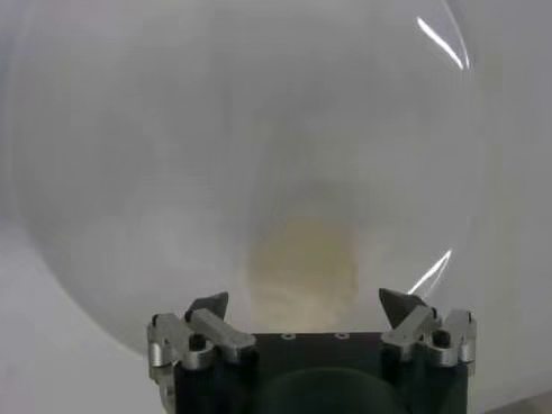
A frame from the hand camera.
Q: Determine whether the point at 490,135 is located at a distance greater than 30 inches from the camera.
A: no
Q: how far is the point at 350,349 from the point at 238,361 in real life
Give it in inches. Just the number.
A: 1.8
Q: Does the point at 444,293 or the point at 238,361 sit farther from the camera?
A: point at 444,293
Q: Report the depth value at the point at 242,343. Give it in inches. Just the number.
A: 5.8
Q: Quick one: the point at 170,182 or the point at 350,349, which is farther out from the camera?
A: point at 170,182
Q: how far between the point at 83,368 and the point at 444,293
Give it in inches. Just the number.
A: 11.0
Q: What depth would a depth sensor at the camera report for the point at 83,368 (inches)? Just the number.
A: 9.6
